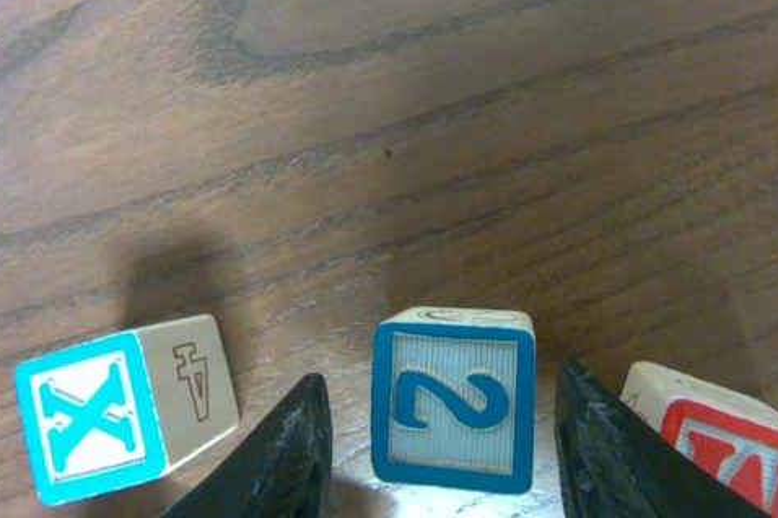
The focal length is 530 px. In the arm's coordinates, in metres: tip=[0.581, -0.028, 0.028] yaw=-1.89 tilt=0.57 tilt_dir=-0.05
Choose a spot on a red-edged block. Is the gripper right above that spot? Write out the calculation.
Red-edged block: at (746, 443)
Spot straight below the gripper: (427, 415)
Gap right in the picture ≈ 0.053 m
Gap up in the picture ≈ -0.002 m
Picture right, in the arm's axes = (cos(yaw), sin(yaw)) = (cos(-1.89), sin(-1.89)) = (-0.314, -0.949)
Picture up, in the arm's axes = (-sin(yaw), cos(yaw)) = (0.949, -0.314)
Move = gap right × picture right + gap up × picture up = 0.053 × (-0.314, -0.949) + (-0.002) × (0.949, -0.314) = (-0.019, -0.050) m
New position = tip + move = (0.581, -0.028) + (-0.019, -0.050) = (0.562, -0.078) m
Length of the move = √((-0.019)² + (-0.050)²) = 0.053 m
Lined up (within 0.02 m)? 0.053 ≥ 0.02, so no
